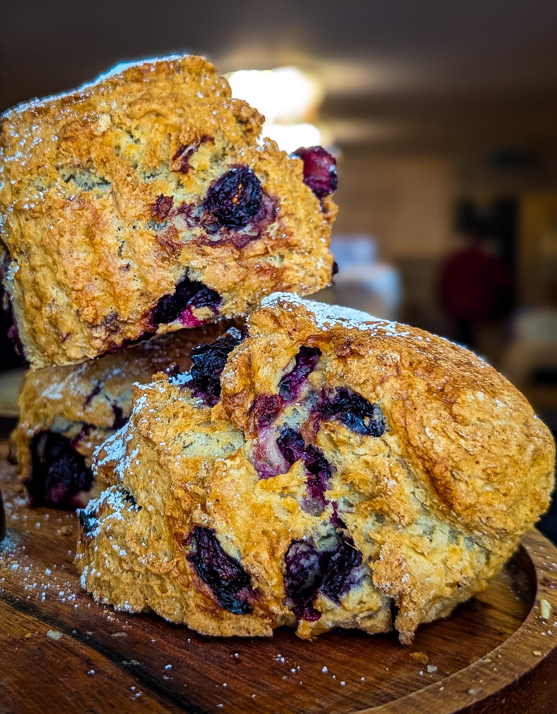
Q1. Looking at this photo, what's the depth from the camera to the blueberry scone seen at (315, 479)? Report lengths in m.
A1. 0.193 meters

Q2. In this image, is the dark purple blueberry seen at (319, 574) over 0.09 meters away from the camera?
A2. yes

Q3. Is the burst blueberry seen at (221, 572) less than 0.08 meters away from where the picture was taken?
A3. no

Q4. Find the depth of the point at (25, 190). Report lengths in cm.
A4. 21.2 centimeters

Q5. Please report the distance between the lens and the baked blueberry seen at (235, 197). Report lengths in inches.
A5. 8.4 inches

